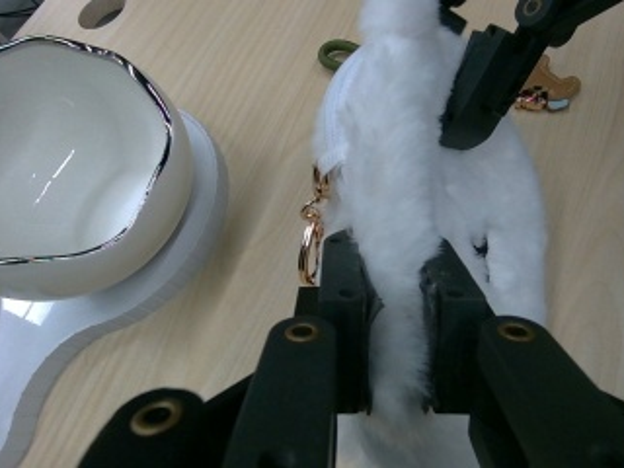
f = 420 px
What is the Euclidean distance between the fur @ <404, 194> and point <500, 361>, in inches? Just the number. 1.8
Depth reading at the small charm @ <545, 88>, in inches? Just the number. 9.5
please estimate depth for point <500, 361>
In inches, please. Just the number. 2.4
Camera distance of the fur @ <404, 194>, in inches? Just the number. 3.8
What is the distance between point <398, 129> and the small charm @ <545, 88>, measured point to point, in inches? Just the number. 7.6
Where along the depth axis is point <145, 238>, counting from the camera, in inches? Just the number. 8.5
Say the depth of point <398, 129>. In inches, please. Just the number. 4.0
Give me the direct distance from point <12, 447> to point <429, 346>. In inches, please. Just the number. 10.3
